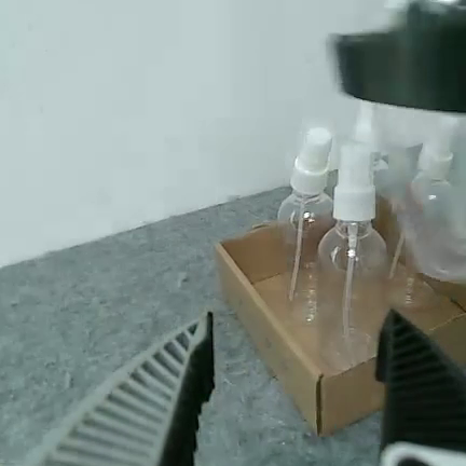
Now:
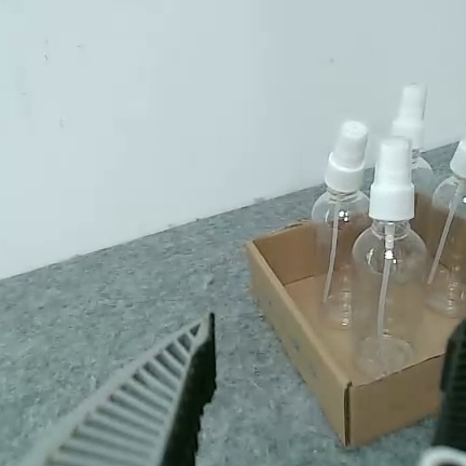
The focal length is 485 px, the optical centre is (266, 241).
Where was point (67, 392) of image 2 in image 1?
[42, 388]
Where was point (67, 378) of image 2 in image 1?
[42, 375]
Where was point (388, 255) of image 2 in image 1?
[351, 253]
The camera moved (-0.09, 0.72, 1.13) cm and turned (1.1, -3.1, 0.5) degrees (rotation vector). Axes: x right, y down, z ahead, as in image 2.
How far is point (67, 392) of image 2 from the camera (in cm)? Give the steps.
Match in image 1: (42, 388)
Lens distortion: small
Without the rotation = (42, 388) rotated by (-1.1, 3.1, -0.5) degrees = (73, 397)
Parallax in x = 73 - 67 = 6 px, too small to triangulate
Depth ≈ 32.4 cm
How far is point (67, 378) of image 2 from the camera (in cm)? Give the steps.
Match in image 1: (42, 375)
Lens distortion: small
Without the rotation = (42, 375) rotated by (-1.1, 3.1, -0.5) degrees = (73, 384)
Parallax in x = 73 - 67 = 6 px, too small to triangulate
Depth ≈ 33.4 cm
